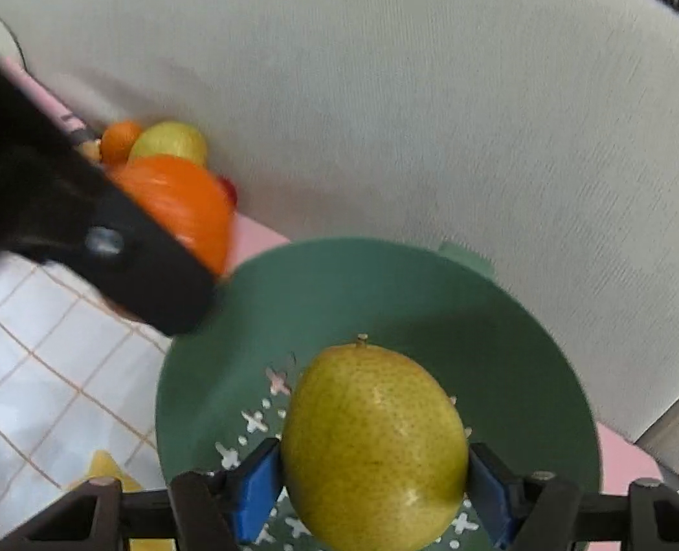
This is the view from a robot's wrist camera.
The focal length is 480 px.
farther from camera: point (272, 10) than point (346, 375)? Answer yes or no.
Yes
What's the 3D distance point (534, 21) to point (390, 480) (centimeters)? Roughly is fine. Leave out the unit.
30
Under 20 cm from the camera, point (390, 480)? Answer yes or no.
Yes
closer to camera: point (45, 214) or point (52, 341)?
point (45, 214)
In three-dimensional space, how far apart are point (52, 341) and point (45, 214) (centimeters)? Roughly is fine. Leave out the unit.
22
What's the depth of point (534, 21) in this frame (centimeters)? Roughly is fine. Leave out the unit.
27
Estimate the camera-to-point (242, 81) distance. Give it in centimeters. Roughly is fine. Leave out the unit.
36
